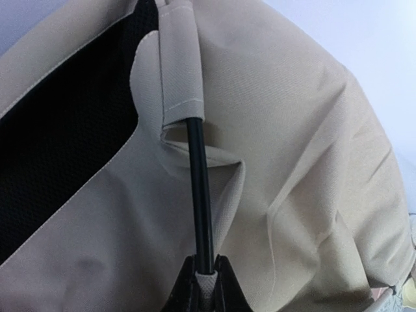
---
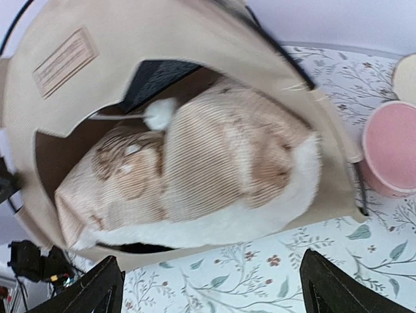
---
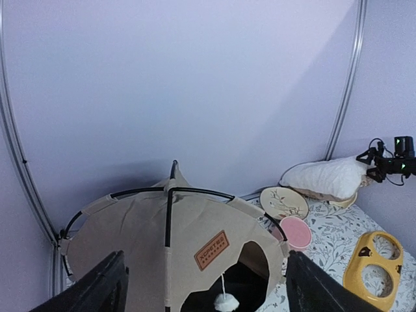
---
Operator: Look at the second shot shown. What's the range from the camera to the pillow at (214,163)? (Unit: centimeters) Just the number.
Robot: 15.5
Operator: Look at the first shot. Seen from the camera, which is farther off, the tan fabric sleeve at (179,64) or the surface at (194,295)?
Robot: tan fabric sleeve at (179,64)
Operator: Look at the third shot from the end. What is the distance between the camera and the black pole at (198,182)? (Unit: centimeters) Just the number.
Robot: 8.7
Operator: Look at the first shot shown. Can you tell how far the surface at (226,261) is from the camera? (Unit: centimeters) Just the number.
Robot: 8.4
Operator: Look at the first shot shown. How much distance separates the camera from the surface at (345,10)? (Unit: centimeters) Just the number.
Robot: 25.0
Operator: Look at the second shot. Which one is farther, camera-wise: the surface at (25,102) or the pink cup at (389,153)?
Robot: pink cup at (389,153)
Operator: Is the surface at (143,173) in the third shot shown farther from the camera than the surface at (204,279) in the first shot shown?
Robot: Yes.
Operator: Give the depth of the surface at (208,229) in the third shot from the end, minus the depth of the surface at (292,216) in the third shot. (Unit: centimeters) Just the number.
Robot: -65.3
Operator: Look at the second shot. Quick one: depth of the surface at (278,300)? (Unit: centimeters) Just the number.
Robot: 23.5
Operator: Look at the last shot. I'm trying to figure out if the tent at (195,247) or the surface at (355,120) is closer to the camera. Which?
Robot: tent at (195,247)
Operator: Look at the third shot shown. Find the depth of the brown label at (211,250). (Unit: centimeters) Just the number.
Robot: 29.8
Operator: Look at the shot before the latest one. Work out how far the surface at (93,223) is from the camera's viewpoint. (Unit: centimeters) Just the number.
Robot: 19.8
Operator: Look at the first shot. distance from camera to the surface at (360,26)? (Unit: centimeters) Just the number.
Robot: 25.7
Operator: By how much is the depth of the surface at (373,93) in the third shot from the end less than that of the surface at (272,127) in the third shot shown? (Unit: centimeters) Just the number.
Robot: 41.5
